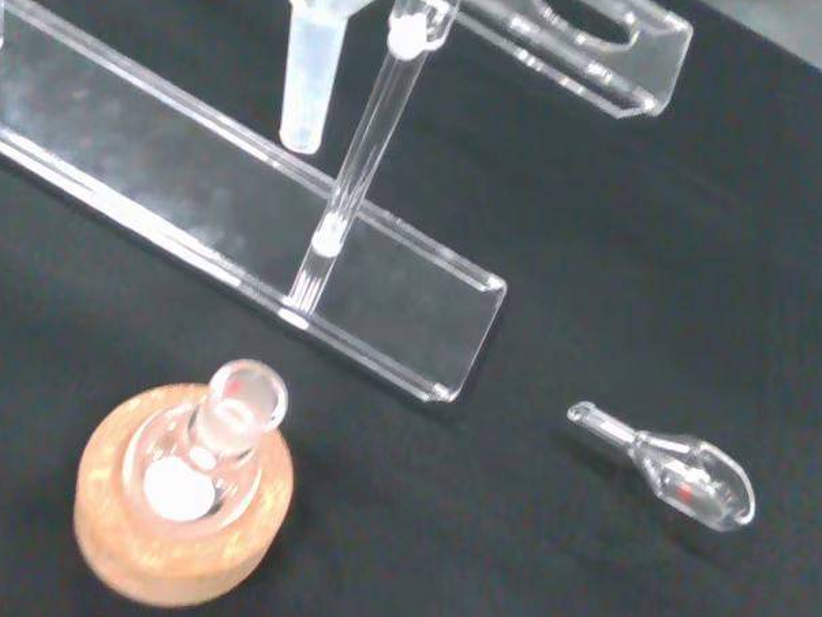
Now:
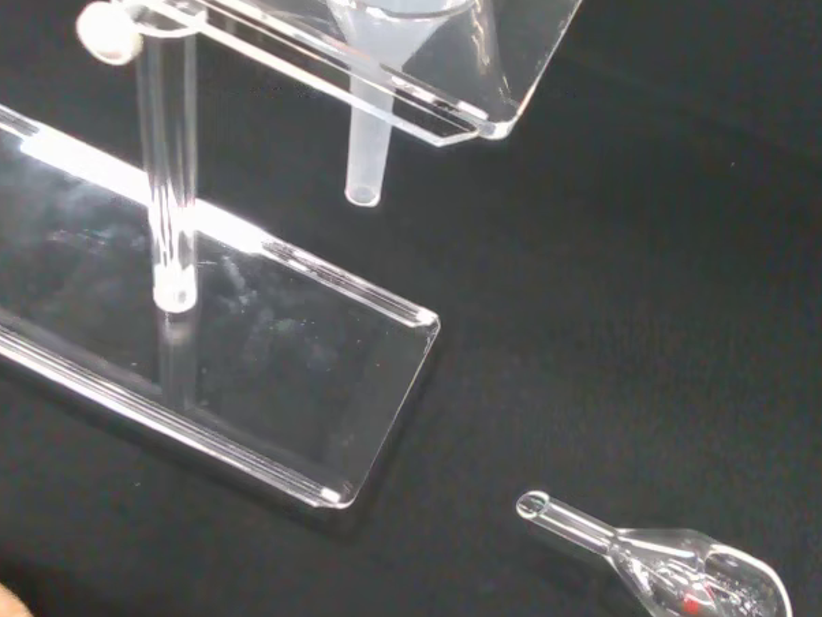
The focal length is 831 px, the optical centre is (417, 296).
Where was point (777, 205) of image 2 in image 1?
[731, 239]
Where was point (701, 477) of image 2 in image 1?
[687, 413]
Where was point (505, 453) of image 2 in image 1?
[554, 381]
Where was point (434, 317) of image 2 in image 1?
[502, 283]
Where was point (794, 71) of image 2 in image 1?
[739, 147]
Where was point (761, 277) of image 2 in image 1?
[722, 286]
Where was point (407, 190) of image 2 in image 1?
[472, 194]
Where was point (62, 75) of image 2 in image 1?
[220, 81]
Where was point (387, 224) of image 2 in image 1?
[460, 216]
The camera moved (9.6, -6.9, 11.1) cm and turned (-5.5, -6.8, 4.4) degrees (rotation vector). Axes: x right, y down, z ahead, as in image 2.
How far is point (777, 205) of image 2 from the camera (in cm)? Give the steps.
Match in image 1: (731, 239)
Lens distortion: small
Without the rotation = (731, 239) rotated by (5.5, 6.8, -4.4) degrees = (846, 123)
Disparity in y = 123 − 205 = -82 px
Pixels from centre = 123 − 296 = -173 px
Depth = (focal length × move down − pixels from centre × move ahead) / disparity = (831 × (-6.9) − (-173) × 11.1) / (-82) = (-5733.9 − (-1920.3)) / (-82) = -3813.6 / (-82) = 46.5 cm
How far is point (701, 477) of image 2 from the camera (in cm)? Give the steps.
Match in image 1: (687, 413)
Lens distortion: small
Without the rotation = (687, 413) rotated by (5.5, 6.8, -4.4) degrees = (804, 310)
Disparity in y = 310 − 477 = -167 px
Pixels from centre = 310 − 296 = 14 px
Depth = (focal length × move down − pixels from centre × move ahead) / disparity = (831 × (-6.9) − 14 × 11.1) / (-167) = (-5733.9 − 155.4) / (-167) = -5889.3 / (-167) = 35.3 cm
